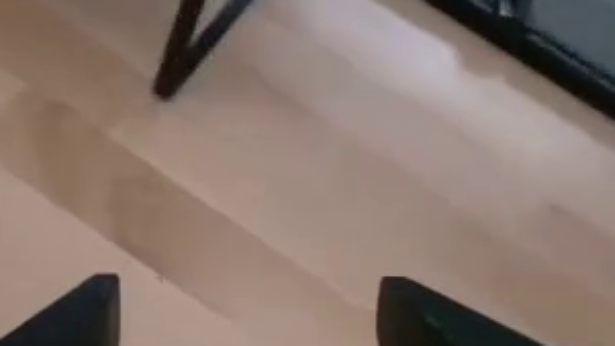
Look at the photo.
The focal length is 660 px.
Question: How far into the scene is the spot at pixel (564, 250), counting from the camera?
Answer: Approximately 41.1 cm.

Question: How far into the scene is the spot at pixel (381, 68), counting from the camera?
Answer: Approximately 43.5 cm.

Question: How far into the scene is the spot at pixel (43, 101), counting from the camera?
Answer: Approximately 32.6 cm.

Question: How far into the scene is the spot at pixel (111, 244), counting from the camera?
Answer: Approximately 30.0 cm.

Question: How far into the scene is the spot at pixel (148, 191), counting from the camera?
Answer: Approximately 32.3 cm.

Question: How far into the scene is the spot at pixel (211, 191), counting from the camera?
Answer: Approximately 33.8 cm.

